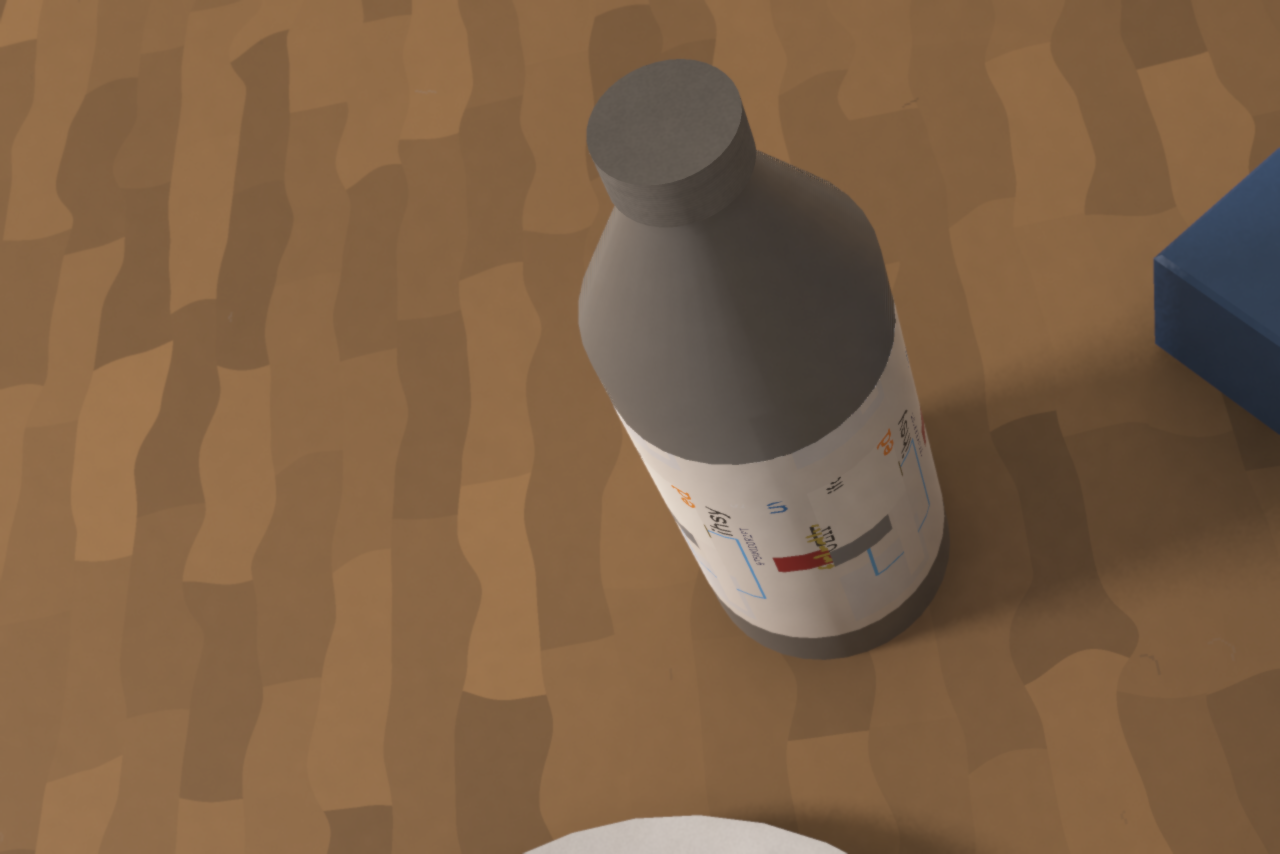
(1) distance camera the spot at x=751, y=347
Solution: approximately 13.4 inches
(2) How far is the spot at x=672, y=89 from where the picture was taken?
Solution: approximately 12.7 inches
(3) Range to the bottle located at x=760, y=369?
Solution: approximately 13.5 inches
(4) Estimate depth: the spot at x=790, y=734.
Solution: approximately 17.6 inches
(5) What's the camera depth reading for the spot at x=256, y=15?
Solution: approximately 25.3 inches
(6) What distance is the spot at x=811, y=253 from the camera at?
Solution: approximately 13.4 inches
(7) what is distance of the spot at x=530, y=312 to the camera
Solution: approximately 21.2 inches
